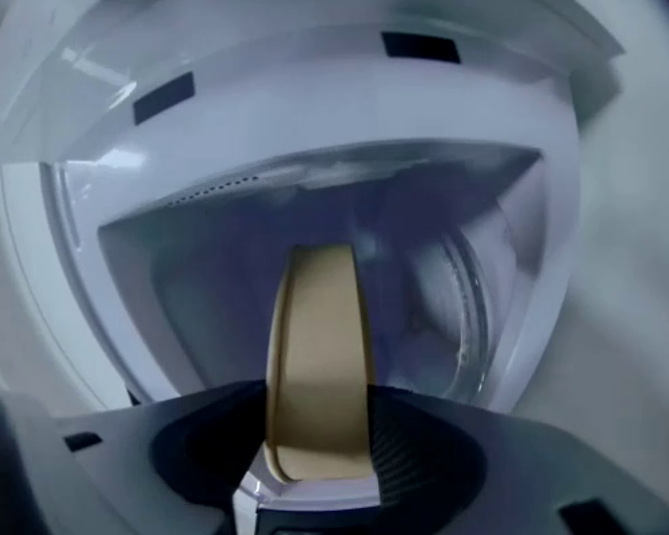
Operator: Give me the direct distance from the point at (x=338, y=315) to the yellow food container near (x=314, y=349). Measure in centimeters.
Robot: approx. 2.1 centimetres
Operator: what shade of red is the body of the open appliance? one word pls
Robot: White
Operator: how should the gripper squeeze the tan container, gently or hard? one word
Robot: Gently
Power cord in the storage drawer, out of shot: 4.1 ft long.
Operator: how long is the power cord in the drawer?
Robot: The power cord is 4.1 ft long.
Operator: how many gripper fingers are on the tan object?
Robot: Two fingers are holding it.
